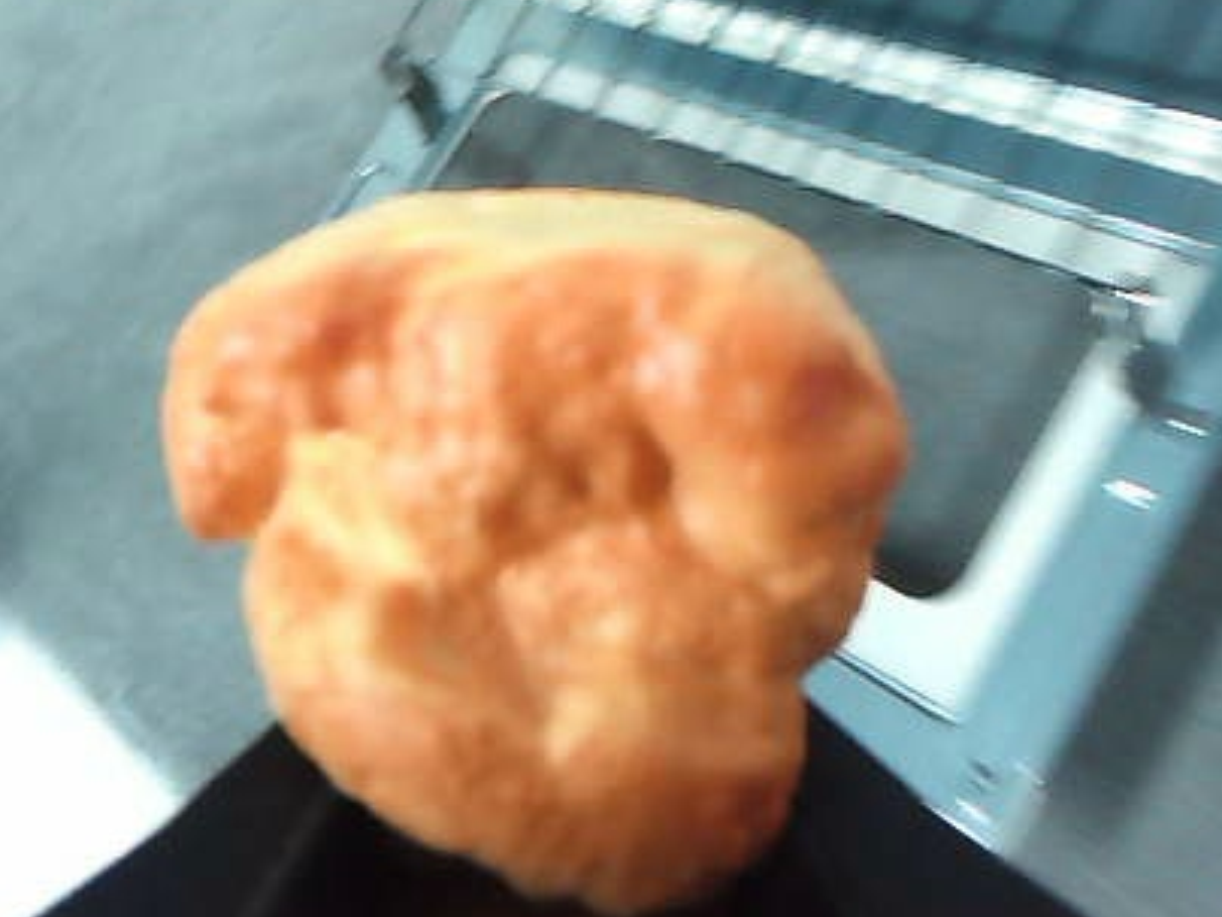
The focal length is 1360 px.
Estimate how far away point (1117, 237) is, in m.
0.353
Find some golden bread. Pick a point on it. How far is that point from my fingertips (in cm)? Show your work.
Where the fingertips would meet: at (555, 668), depth ≈ 12.3 cm
Golden bread: at (536, 528), depth ≈ 8.0 cm
Forward = object depth - fingertip depth = 8.0 - 12.3 = -4.3 cm
Right of the fingertips ≈ -0.1 cm
Down from the fingertips ≈ -1.9 cm
Straight-line distance = √(forward² + right² + down²) = √((-4.3)² + (-0.1)² + (-1.9)²) = 4.7 cm
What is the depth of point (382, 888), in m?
0.096
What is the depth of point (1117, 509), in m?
0.306
